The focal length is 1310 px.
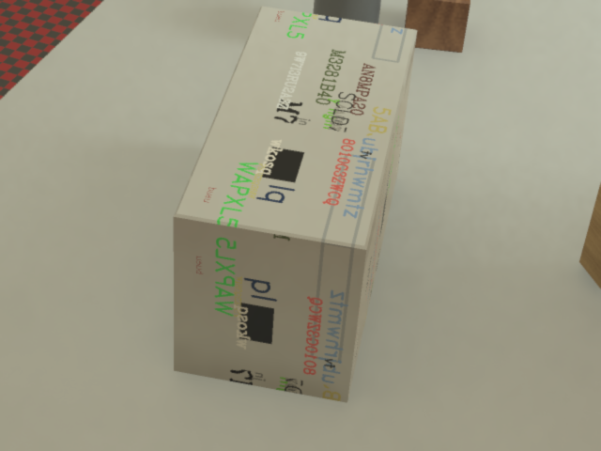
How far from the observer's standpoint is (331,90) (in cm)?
46.4

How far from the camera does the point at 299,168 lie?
1.406 ft

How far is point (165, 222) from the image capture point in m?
0.514

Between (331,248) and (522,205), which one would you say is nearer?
(331,248)

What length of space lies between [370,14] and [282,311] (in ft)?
0.703

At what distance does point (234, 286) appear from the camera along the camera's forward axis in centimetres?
42.2

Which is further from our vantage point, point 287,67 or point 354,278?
point 287,67

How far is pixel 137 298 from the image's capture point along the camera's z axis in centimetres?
48.1

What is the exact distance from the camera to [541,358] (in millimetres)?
470

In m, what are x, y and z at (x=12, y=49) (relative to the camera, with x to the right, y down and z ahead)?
(-0.497, -0.304, 2.256)

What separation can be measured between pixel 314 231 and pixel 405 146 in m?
0.165

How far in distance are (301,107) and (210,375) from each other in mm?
98

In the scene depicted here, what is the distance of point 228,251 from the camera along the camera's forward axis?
1.354 feet

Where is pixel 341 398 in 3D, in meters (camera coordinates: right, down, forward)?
(0.014, 0.059, 0.446)

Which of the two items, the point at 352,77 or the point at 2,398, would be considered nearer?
the point at 2,398

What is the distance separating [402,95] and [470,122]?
11.8 centimetres

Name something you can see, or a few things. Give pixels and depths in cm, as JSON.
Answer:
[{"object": "box", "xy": [291, 205], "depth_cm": 41.4}]

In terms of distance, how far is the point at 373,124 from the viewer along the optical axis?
450mm
